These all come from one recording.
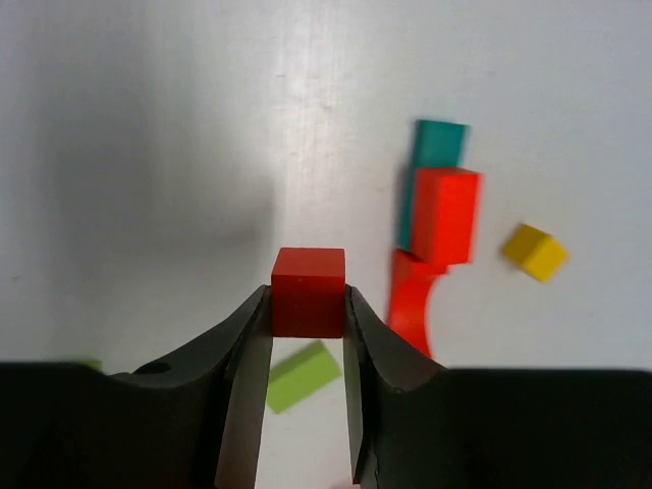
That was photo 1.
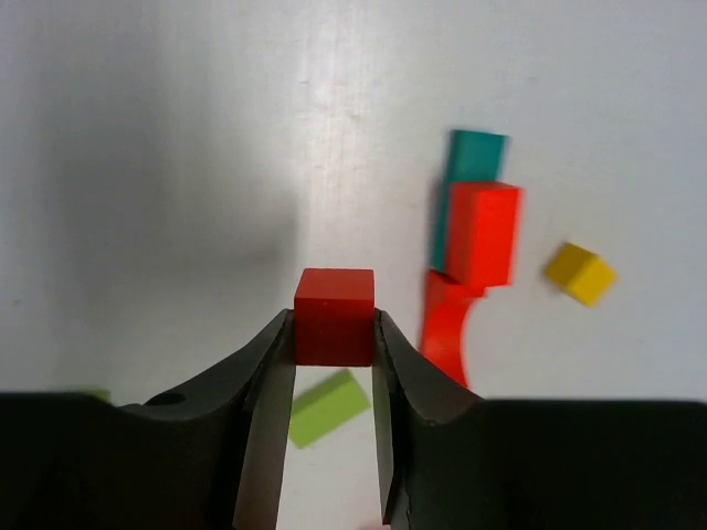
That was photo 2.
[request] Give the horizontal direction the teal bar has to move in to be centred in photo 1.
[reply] left
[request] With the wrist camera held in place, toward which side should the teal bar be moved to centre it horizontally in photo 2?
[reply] left
